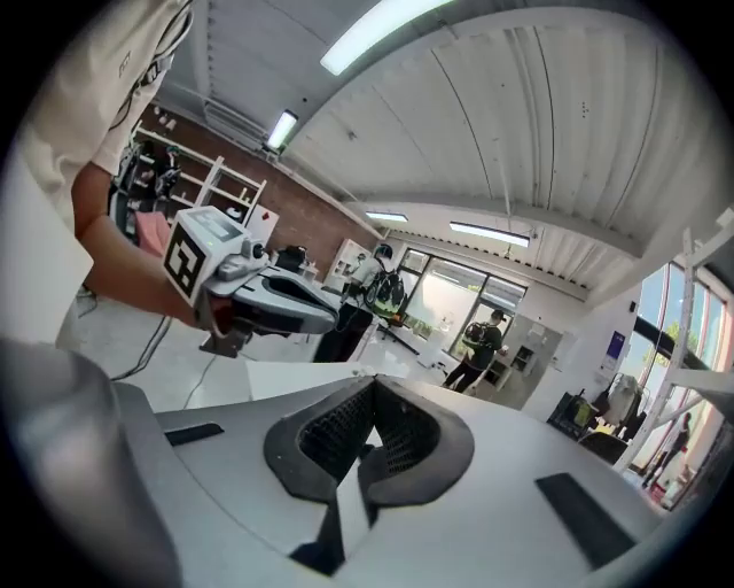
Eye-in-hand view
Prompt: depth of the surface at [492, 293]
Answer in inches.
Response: roughly 141.9 in

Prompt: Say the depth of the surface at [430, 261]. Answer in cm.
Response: roughly 488.0 cm

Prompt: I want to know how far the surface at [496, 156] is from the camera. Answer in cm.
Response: roughly 128.8 cm

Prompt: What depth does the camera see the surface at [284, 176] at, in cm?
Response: roughly 335.2 cm

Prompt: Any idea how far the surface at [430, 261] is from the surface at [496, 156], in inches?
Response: roughly 143.4 in

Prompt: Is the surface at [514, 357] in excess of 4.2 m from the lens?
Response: no

